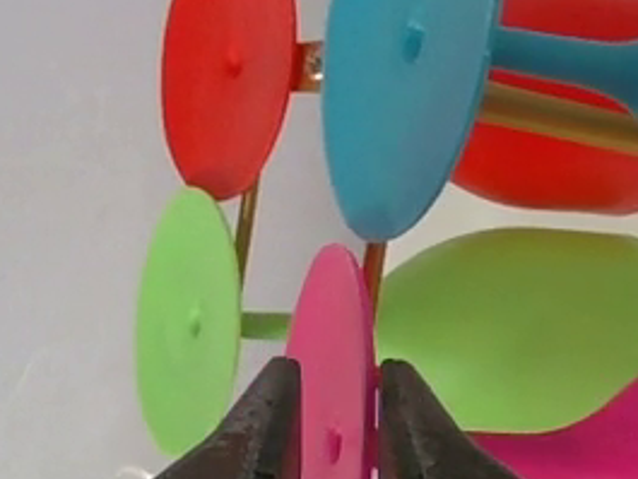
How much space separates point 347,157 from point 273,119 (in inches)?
2.13

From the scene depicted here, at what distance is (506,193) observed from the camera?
30.4cm

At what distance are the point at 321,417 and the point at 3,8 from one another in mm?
610

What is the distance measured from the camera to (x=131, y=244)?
75.5cm

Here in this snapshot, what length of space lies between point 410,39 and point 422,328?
0.420ft

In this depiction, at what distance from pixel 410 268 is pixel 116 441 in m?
0.517

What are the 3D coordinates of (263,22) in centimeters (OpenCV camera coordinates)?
(-1.4, -5.5, 24.1)

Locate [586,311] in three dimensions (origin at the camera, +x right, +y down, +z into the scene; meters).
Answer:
(0.083, 0.022, 0.289)

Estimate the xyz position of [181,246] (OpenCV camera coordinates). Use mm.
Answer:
(-39, 2, 269)

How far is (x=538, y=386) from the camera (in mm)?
284

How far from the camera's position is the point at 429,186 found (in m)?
0.148

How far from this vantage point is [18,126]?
710 mm

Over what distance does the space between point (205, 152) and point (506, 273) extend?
0.100 meters

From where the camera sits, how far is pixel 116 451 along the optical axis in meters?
0.755

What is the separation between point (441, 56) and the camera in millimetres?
156

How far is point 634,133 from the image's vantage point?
0.249m

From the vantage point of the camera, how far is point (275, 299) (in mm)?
816
